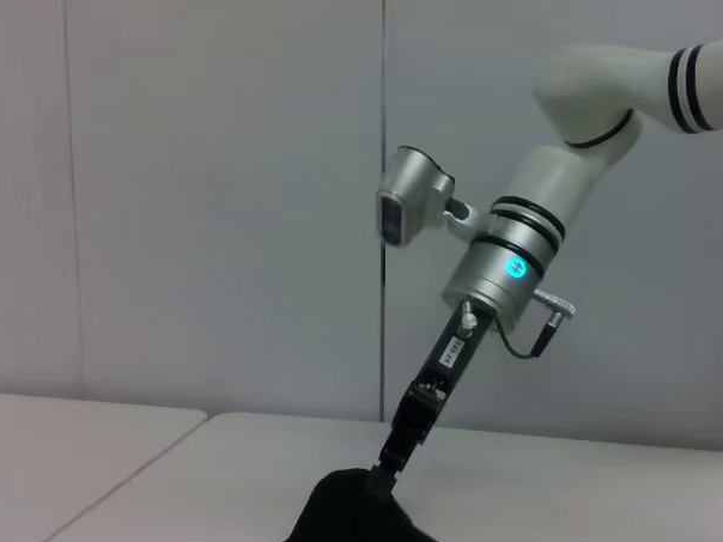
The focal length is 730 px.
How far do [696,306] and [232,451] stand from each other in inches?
19.87

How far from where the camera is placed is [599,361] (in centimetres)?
80.2

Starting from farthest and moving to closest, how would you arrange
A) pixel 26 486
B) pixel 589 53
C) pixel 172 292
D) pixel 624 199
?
pixel 172 292 → pixel 624 199 → pixel 26 486 → pixel 589 53

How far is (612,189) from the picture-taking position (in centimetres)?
77.6

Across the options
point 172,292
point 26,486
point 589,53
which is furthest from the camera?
point 172,292

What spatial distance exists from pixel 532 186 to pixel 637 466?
13.81 inches

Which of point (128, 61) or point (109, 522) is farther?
point (128, 61)

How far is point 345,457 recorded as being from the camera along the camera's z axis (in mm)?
743

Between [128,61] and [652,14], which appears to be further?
[128,61]

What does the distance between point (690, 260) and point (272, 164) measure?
0.466m

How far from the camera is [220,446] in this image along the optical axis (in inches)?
30.33

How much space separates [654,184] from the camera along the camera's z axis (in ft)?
2.514

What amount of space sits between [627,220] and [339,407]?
38.7cm

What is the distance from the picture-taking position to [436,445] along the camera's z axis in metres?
0.777

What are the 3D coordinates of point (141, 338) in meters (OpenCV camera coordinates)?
(-0.275, 0.084, 0.915)

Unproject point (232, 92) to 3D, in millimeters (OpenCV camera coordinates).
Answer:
(-149, -207, 847)

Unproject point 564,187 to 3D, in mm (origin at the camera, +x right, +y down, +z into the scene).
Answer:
(147, -61, 534)

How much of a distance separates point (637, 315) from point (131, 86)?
24.96 inches

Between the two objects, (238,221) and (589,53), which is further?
(238,221)

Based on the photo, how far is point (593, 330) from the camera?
80.0 cm

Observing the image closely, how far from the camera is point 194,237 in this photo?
882 millimetres

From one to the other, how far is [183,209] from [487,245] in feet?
1.547

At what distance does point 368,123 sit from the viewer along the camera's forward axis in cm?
81.9
